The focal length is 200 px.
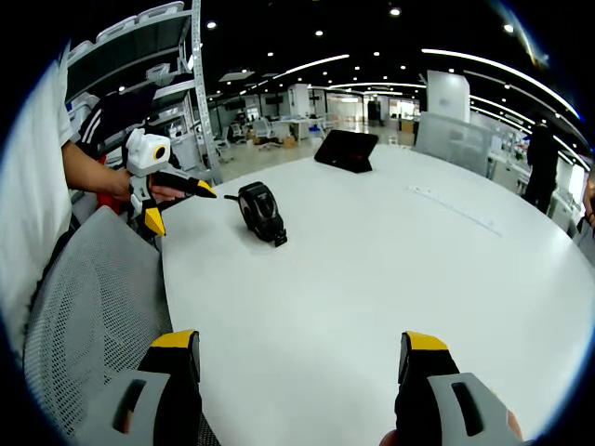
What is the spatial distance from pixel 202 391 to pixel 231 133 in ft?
18.792

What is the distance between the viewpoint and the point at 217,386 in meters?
0.138

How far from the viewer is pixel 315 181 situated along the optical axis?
1.679 ft

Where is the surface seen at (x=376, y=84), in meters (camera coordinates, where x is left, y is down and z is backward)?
(-2.225, -4.453, -4.156)

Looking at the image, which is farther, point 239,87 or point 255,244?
point 239,87

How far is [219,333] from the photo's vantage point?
0.189m

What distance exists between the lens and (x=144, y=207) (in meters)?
0.220

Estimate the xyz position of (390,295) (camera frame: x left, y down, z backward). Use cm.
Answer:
(-10.8, 7.1, -21.2)

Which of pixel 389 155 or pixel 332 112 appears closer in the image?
pixel 389 155

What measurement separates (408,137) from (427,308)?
5422 mm

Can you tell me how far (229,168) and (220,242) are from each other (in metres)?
3.411

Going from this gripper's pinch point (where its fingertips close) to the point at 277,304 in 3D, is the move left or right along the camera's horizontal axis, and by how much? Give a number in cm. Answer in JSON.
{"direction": "left", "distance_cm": 3.0}

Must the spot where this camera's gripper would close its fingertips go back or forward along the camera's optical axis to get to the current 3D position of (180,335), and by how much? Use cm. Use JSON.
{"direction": "back", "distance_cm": 3.7}

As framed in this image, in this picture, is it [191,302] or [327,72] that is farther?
[327,72]

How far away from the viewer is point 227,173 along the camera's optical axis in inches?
122.32

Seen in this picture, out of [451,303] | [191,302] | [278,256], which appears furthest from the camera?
[278,256]

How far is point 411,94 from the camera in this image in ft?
12.229

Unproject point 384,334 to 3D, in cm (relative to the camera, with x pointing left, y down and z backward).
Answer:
(-8.8, 10.2, -17.4)

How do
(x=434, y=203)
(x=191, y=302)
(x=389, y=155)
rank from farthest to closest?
(x=389, y=155) > (x=434, y=203) > (x=191, y=302)

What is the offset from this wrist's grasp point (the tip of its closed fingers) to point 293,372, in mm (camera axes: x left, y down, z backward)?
(10, 65, -27)

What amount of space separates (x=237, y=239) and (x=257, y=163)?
10.927ft

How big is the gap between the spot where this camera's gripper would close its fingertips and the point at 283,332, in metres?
0.078

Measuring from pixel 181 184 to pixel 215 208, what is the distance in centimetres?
13.0

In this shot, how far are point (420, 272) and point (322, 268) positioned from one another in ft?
0.459

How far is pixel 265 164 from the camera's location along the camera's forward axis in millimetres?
3189

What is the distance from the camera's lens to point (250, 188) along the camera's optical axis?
0.989 feet

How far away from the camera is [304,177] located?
538mm
